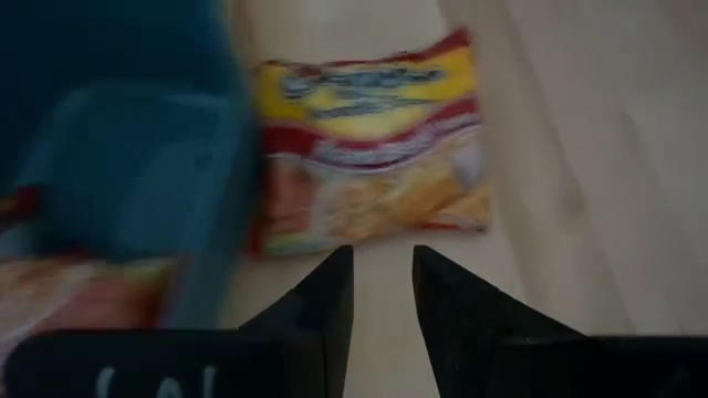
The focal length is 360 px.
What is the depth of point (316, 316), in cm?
6.4
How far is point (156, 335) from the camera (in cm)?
3.6
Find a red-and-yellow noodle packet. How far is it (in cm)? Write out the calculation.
Position in the image: (371, 144)
Opposite edges: (267, 156), (480, 128)
Apparent size = √((480 − 267)² + (156 − 128)²) = 215 px
Actual size ≈ 12.7 cm
Depth = focal length × actual size / apparent size = 360 × 12.7 / 215 = 21.3 cm
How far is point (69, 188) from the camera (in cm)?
21.6
